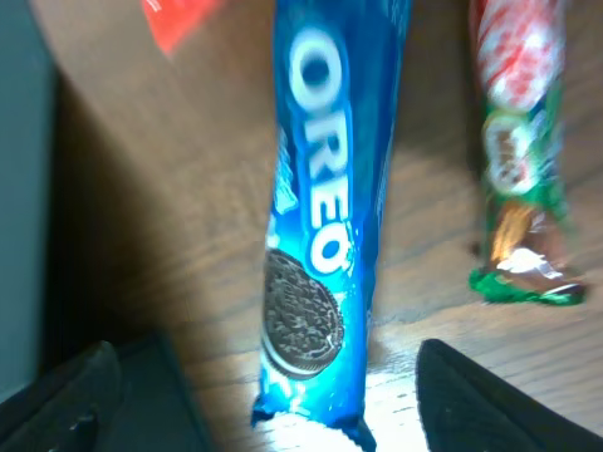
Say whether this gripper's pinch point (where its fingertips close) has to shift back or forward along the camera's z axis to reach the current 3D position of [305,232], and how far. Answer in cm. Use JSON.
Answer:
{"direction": "forward", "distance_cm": 5.5}

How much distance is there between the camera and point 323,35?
0.484 feet

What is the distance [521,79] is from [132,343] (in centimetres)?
20.0

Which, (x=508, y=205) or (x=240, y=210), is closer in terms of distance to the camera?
(x=508, y=205)

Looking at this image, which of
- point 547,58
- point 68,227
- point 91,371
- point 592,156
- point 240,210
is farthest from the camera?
point 68,227

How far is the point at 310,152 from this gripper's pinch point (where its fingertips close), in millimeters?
83

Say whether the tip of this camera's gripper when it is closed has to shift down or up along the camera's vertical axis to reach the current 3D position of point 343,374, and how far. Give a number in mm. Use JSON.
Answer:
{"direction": "down", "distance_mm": 20}

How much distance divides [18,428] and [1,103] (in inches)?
9.49

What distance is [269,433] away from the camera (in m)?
0.201

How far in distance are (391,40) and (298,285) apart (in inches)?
3.79

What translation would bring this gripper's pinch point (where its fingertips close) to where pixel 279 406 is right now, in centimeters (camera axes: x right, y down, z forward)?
(0.1, 3.4, 6.0)

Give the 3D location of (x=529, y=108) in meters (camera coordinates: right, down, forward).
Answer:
(0.076, -0.039, 0.143)

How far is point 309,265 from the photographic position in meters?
0.150

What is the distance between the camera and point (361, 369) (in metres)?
0.157

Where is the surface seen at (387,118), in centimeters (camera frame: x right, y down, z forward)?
(3.2, -4.0, 15.7)

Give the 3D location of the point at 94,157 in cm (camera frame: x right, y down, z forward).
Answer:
(-11.5, -3.8, 21.6)

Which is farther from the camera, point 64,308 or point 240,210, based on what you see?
point 64,308

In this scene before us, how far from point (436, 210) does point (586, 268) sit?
0.058m

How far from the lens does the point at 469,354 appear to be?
6.98 inches

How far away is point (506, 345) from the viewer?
0.570ft

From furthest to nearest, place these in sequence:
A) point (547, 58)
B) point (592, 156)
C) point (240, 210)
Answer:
1. point (240, 210)
2. point (592, 156)
3. point (547, 58)

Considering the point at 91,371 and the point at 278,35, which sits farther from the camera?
the point at 278,35

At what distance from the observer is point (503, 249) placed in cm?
14.9

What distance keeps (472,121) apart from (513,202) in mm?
44

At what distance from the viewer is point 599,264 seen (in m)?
0.165

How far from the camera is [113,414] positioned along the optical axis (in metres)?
0.090

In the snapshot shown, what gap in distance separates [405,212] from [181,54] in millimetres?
134
